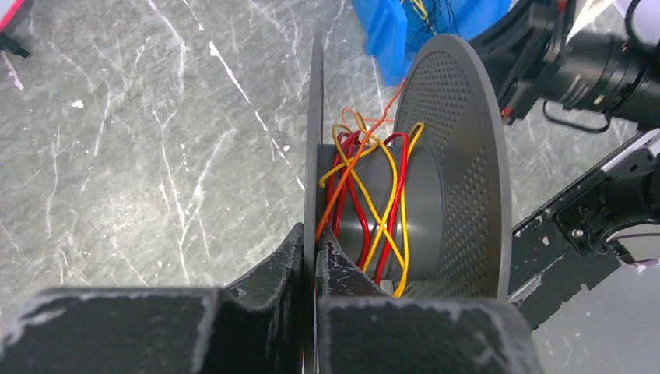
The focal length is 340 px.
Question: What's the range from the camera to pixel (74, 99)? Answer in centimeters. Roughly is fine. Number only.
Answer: 41

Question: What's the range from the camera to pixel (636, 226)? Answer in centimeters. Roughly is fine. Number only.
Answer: 46

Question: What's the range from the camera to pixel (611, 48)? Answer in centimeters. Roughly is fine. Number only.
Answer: 24

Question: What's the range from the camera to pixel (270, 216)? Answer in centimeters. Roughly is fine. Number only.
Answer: 42

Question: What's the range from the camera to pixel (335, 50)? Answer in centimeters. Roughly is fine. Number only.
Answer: 47

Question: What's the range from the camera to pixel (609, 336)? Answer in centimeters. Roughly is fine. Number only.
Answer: 45

